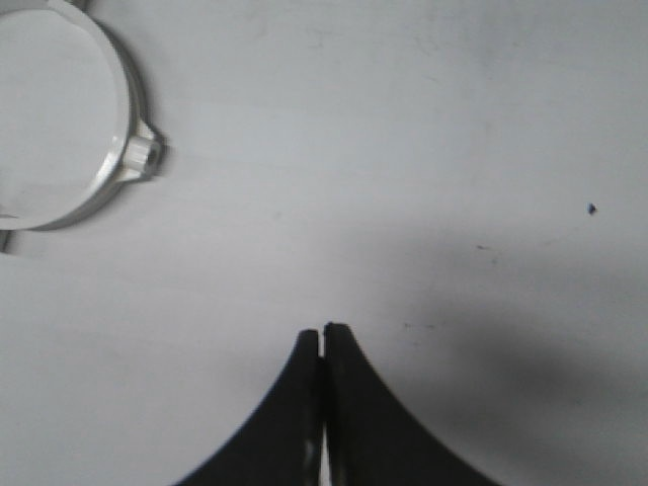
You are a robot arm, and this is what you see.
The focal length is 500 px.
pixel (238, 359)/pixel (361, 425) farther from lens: Pixel (238, 359).
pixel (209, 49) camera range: 26.6 centimetres.
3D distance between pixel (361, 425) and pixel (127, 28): 26.0 centimetres.
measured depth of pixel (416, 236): 26.3 centimetres.
